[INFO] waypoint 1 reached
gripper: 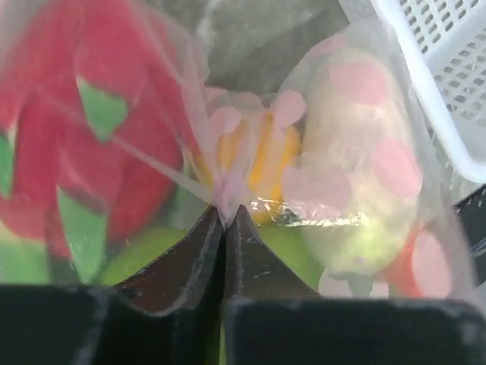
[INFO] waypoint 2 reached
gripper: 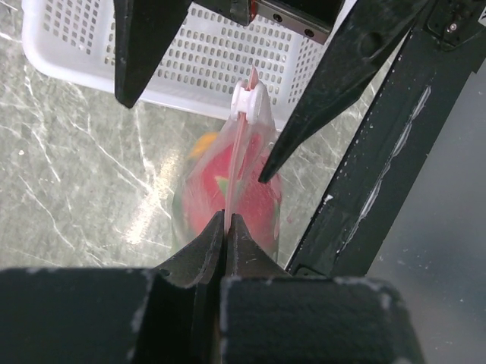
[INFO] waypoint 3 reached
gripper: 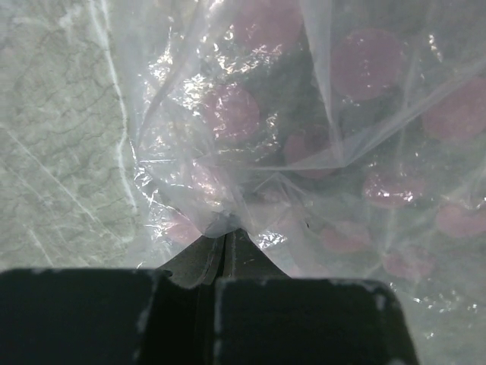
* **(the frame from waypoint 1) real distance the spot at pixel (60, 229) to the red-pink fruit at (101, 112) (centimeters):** 6.7
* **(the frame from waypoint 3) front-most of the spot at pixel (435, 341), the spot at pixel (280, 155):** spot at pixel (280, 155)
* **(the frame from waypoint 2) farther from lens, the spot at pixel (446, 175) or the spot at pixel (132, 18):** spot at pixel (446, 175)
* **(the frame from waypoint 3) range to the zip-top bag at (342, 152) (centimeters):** 13.3
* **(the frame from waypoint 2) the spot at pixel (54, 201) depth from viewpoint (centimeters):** 43.7
